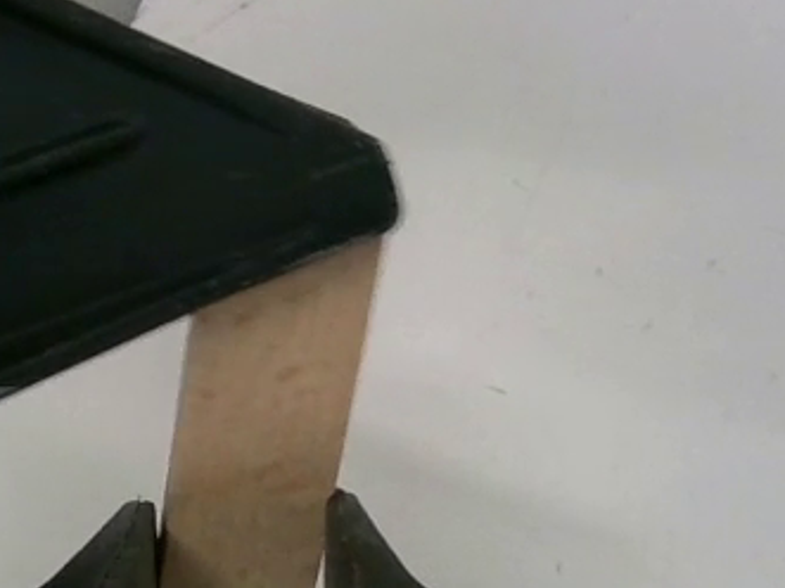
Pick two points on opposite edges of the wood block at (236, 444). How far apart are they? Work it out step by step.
Real size ≈ 2.4 cm
Endpoints: (177, 433), (338, 464)
Size in the image = √((338 − 177)² + (464 − 433)²) = 164 px
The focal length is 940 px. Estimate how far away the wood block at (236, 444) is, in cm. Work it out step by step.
Depth = focal length × real size ÷ size in the image = 940 × 2.4 ÷ 164 = 13.8 cm
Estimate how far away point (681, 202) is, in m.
0.371
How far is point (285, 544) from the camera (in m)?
0.140
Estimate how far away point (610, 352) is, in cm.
37.2
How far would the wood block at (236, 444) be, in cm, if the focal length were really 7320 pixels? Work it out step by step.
Depth = focal length × real size ÷ size in the image = 7320 × 2.4 ÷ 164 = 107.1 cm
